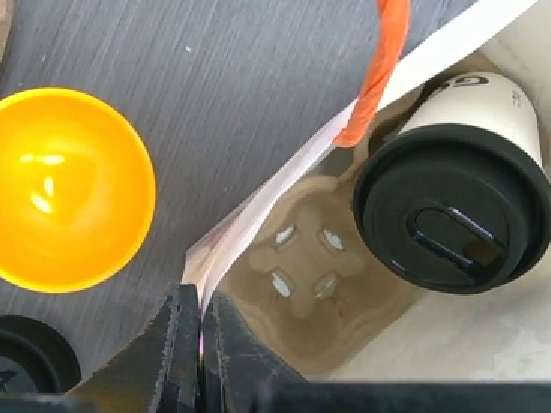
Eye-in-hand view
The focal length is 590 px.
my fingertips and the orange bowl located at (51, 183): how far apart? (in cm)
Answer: 22.7 centimeters
